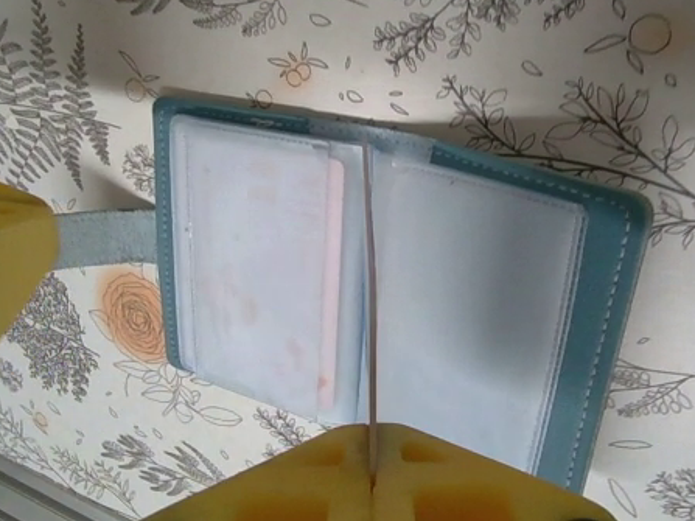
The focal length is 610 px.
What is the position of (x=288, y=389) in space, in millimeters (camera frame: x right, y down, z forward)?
(-20, 44, 210)

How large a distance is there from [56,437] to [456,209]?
0.803 feet

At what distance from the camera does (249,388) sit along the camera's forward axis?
218mm

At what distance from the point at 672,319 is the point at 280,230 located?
11.3cm

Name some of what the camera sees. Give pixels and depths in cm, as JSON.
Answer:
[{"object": "credit card", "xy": [370, 300], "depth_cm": 17.6}]

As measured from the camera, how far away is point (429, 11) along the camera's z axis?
0.509 ft

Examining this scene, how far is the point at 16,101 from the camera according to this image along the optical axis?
0.234 m

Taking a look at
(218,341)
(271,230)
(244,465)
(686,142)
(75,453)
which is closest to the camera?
(686,142)

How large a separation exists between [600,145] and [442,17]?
0.052 meters

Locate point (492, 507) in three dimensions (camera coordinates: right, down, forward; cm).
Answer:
(1.7, 2.9, 7.1)

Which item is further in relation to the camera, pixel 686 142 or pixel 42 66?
pixel 42 66

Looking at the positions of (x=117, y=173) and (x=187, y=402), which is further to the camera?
(x=187, y=402)

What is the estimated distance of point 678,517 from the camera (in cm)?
17.5

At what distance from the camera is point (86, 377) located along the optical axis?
27.3 cm

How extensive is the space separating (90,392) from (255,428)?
8.8 cm

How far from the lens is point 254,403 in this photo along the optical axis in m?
0.234

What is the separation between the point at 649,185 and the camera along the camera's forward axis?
0.147 metres

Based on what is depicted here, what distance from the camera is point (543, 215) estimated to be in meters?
0.135
